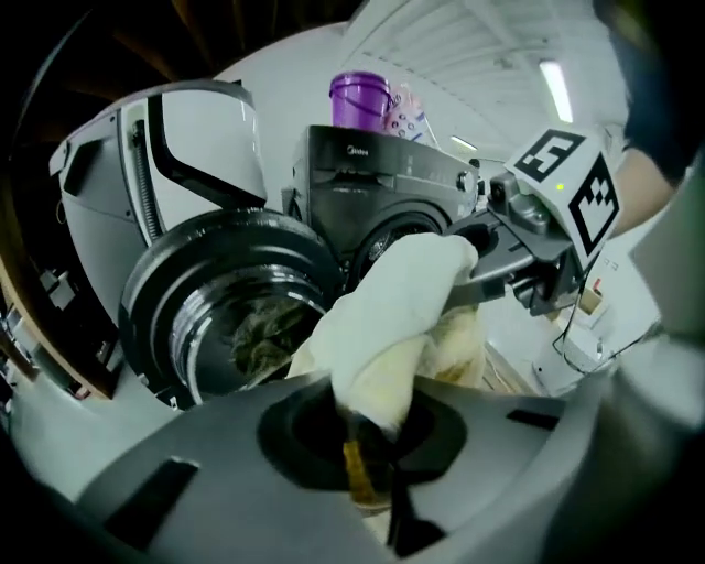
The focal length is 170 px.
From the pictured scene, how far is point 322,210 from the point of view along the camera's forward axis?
0.35 metres

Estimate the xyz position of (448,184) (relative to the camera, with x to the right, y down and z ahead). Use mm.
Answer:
(288, -297, 404)

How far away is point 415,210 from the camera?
0.43 meters

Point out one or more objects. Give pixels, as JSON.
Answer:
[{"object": "glass", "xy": [258, 329]}, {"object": "cloth", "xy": [387, 320]}]

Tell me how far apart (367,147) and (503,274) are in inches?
14.38

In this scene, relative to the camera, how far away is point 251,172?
1.267 feet

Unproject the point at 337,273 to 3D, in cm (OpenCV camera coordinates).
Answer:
(-3.1, -2.6, 38.5)

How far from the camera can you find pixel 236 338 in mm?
211

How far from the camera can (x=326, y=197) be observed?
1.108 feet

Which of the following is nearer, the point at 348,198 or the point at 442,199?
the point at 348,198

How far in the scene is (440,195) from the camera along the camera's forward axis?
1.356 feet

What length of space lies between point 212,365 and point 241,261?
0.524 feet

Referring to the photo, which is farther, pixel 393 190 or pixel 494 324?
pixel 494 324

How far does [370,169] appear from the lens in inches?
12.90

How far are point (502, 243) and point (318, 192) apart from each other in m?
0.34

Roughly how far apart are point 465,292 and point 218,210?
298 mm

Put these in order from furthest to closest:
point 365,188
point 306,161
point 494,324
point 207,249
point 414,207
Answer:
point 494,324
point 414,207
point 365,188
point 306,161
point 207,249

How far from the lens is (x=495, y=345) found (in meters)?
1.05
